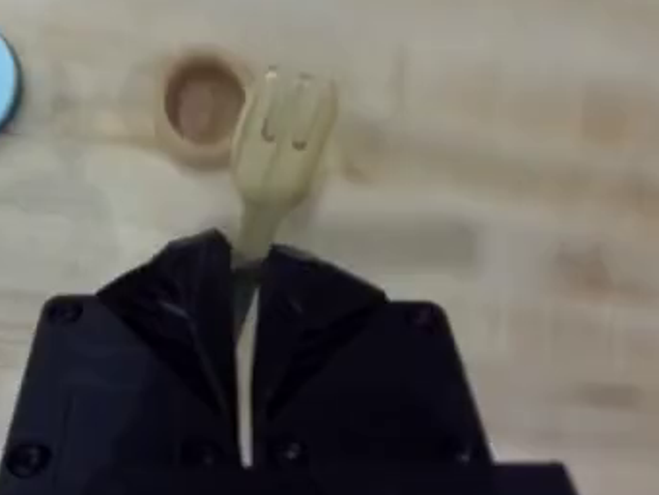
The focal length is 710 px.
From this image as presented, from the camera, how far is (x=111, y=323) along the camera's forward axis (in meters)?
0.163

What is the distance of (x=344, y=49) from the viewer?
44.0 centimetres

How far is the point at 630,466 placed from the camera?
0.466m

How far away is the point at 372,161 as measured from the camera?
441 mm

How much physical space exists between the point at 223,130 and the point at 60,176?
0.340ft

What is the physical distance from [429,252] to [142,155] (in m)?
0.185

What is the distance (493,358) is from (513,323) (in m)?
0.025

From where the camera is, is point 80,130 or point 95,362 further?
point 80,130

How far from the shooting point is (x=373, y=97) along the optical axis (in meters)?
0.443

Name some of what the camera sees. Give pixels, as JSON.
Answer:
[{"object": "fork", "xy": [269, 161]}]

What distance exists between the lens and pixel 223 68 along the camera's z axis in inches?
14.60

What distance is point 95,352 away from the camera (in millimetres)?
158

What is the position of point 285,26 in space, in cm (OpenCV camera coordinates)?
(-2.8, -13.7, 43.3)

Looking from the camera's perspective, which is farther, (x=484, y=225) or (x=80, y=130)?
(x=484, y=225)

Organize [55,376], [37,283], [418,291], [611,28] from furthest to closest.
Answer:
[611,28], [418,291], [37,283], [55,376]

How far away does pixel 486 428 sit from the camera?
44.9 cm

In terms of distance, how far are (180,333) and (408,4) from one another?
34.5cm

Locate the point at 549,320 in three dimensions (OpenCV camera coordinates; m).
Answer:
(0.134, 0.044, 0.460)
